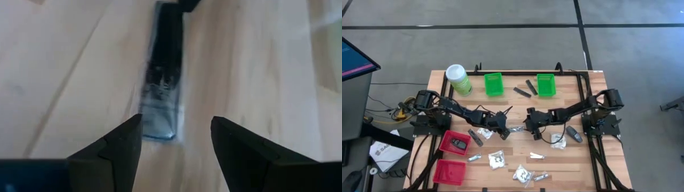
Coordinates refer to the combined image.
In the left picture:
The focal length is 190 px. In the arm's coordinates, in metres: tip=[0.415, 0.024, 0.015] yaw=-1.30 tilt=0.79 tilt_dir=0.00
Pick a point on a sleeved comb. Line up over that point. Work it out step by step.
Sleeved comb: at (164, 72)
Spot straight below the gripper: (164, 130)
Gap right in the picture: about 0.000 m
Gap up in the picture: about 0.047 m
Picture right, in the arm's axes = (cos(yaw), sin(yaw)) = (cos(-1.30), sin(-1.30)) = (0.267, -0.964)
Picture up, in the arm's axes = (-sin(yaw), cos(yaw)) = (0.964, 0.267)
Move = gap right * picture right + gap up * picture up = 0.000 * (0.267, -0.964) + 0.047 * (0.964, 0.267) = (0.045, 0.013) m
Target = tip + move = (0.415, 0.024) + (0.045, 0.013) = (0.460, 0.037) m
Distance to move = sqrt(0.045^2 + 0.013^2) = 0.047 m
Lined up before the move (within 0.02 m)? 0.047 >= 0.02, so no
